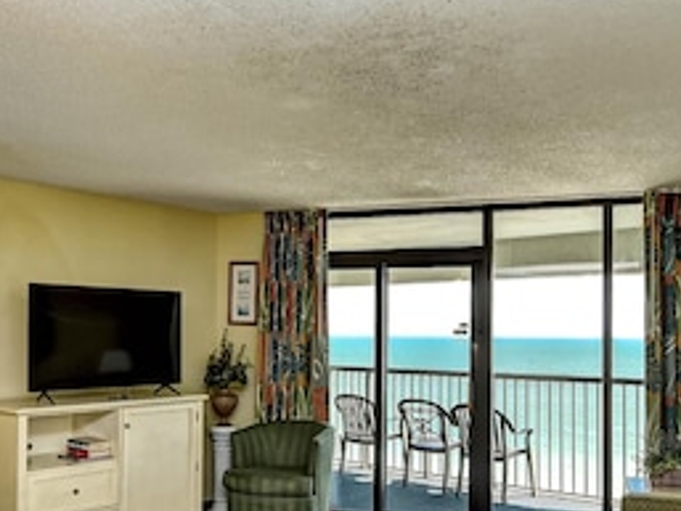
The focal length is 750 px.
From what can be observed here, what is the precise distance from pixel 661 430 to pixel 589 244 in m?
1.35

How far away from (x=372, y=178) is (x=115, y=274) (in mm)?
2063

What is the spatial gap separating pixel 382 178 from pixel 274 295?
1719 mm

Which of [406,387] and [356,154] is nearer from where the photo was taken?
[356,154]

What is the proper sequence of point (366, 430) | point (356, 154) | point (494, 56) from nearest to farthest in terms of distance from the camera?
point (494, 56) → point (356, 154) → point (366, 430)

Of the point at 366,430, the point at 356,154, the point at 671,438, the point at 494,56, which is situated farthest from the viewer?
the point at 366,430

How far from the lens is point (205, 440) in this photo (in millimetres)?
5772

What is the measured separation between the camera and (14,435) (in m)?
4.07

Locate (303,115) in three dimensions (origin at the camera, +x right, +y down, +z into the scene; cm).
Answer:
(-17, -60, 331)

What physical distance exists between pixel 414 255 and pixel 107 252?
227cm

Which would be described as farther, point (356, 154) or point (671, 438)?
point (671, 438)

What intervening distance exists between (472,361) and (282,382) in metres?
1.49

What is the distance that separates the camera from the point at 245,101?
10.2 ft

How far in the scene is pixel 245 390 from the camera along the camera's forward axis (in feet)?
19.8

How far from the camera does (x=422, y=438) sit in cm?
593

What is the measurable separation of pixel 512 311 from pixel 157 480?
279 cm

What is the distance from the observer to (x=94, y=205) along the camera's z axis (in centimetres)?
526

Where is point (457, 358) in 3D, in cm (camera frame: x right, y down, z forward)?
(87, 80, 564)

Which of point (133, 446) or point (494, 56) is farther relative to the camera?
point (133, 446)

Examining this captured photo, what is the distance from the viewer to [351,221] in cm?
596

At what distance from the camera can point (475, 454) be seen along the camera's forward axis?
17.8 ft

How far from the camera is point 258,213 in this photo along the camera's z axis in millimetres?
6126

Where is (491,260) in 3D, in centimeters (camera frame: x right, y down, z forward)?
(109, 6, 552)
